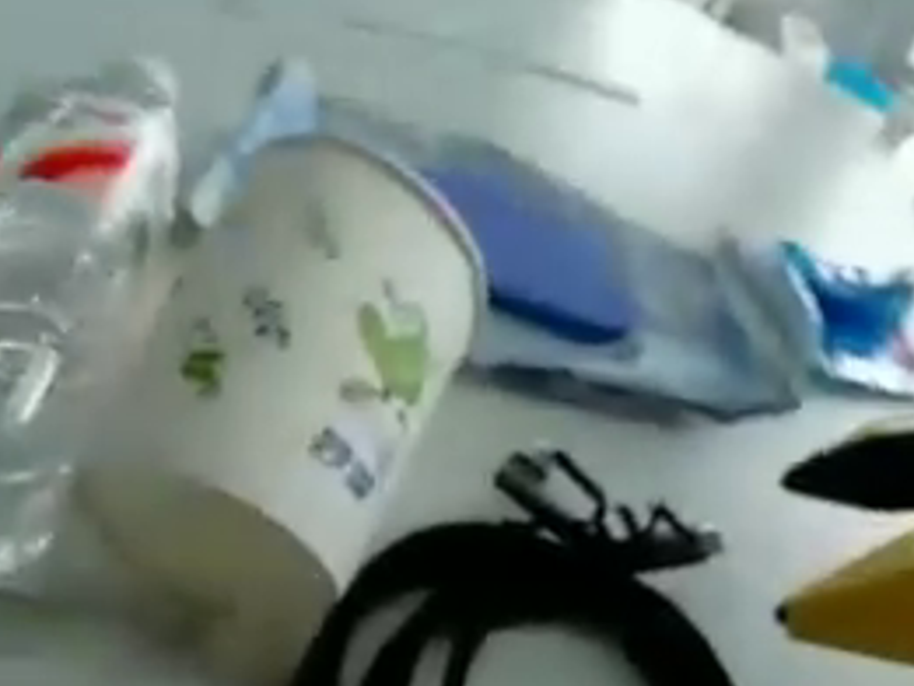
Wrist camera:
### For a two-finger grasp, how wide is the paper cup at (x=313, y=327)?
It measures about 2.0in.

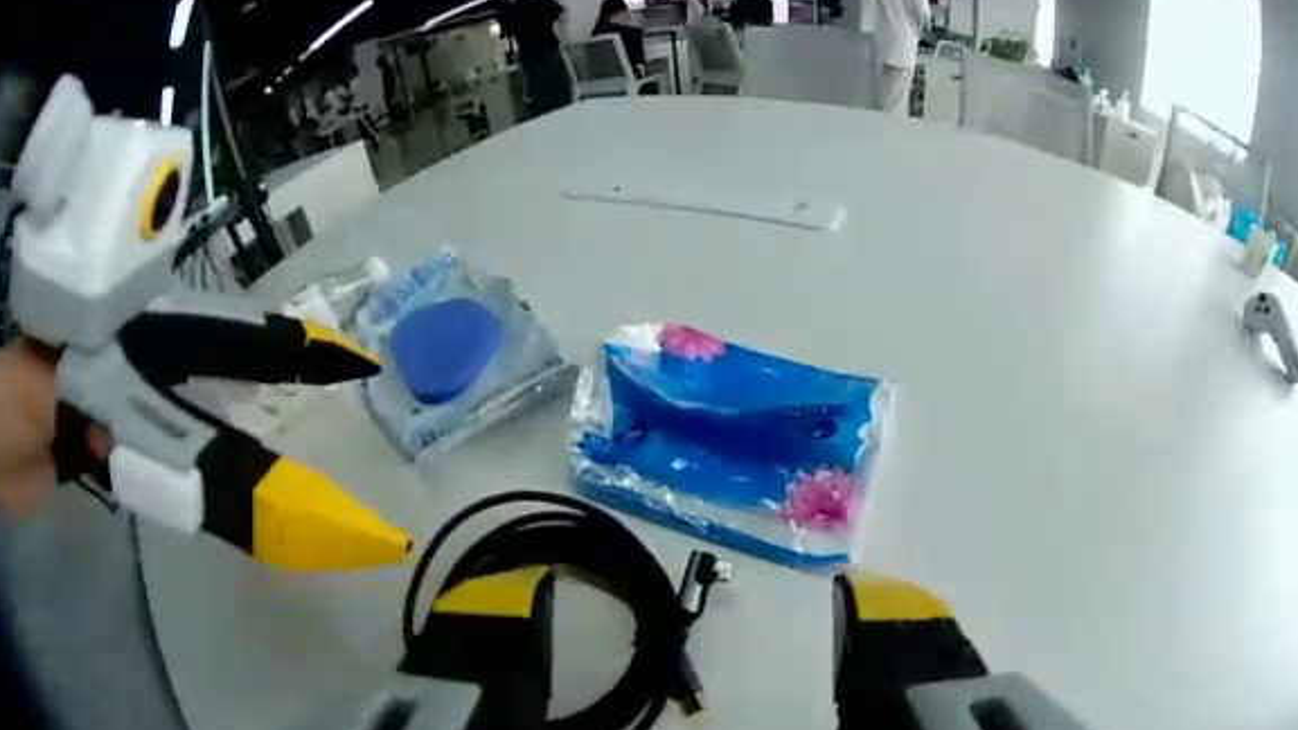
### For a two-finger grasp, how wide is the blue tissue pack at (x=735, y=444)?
It measures about 5.4in.

